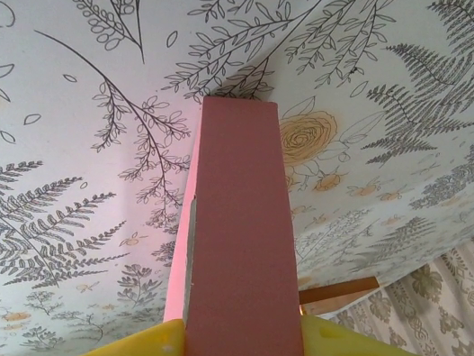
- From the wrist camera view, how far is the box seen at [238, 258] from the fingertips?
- 2.1 centimeters.
